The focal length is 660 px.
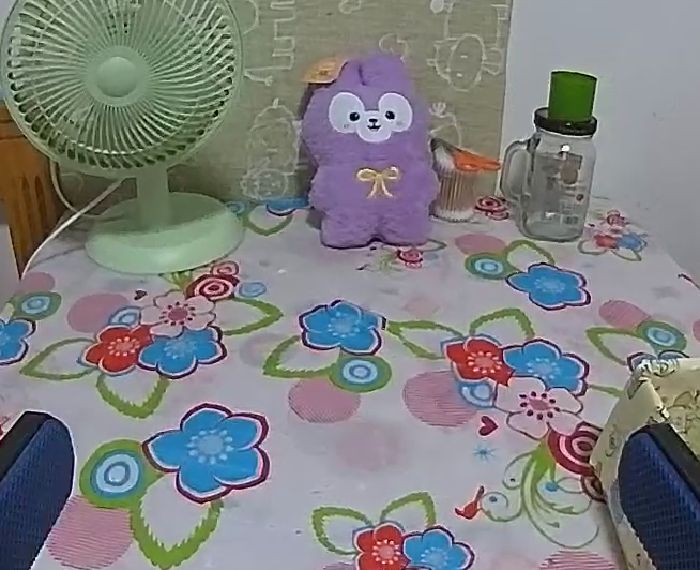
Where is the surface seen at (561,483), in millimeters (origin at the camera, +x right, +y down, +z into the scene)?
(139, 133, 409)

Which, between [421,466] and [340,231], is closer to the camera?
[421,466]

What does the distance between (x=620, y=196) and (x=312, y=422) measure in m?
0.62

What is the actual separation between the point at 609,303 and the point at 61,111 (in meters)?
0.54

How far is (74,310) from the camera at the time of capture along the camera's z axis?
0.57 meters

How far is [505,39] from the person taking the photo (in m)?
0.75

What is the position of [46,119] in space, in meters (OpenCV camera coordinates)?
(-0.265, -0.140, 0.518)

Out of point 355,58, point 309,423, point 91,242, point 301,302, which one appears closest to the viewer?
point 309,423

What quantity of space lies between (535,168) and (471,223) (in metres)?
0.10

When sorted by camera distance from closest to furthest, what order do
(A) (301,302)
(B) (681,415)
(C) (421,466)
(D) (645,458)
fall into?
(D) (645,458) < (B) (681,415) < (C) (421,466) < (A) (301,302)

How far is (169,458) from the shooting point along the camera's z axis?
41.9 centimetres

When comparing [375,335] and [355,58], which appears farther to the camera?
[355,58]

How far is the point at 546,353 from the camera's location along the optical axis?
0.54 m

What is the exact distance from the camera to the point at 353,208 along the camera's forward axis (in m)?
0.68

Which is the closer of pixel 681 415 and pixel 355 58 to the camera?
pixel 681 415

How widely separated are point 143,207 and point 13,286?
0.30 metres

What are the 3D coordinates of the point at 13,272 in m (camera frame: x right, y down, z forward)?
(-0.454, -0.010, 0.810)

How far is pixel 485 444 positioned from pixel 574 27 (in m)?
0.56

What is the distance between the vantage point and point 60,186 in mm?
766

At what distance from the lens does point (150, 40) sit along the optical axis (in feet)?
1.62

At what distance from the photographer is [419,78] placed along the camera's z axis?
0.76 m

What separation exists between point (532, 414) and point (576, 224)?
0.32 m

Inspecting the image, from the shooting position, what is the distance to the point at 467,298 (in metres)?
0.62
